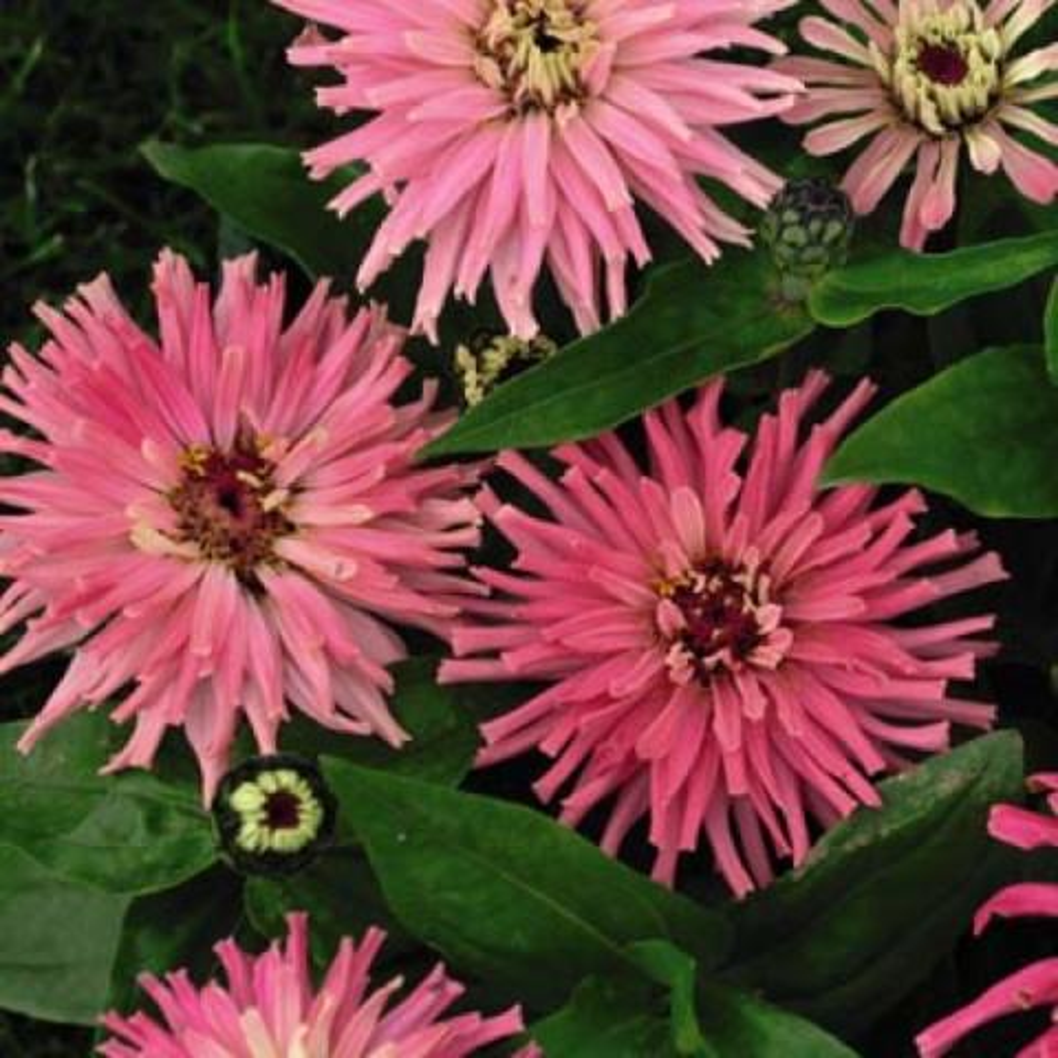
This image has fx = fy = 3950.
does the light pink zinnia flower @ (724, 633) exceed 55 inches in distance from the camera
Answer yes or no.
No
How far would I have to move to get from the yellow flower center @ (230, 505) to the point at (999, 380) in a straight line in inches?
About 5.6 inches apart.
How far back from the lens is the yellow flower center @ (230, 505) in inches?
Looks like 28.4 inches.
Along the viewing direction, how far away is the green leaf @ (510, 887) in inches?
I'd estimate 27.5 inches.
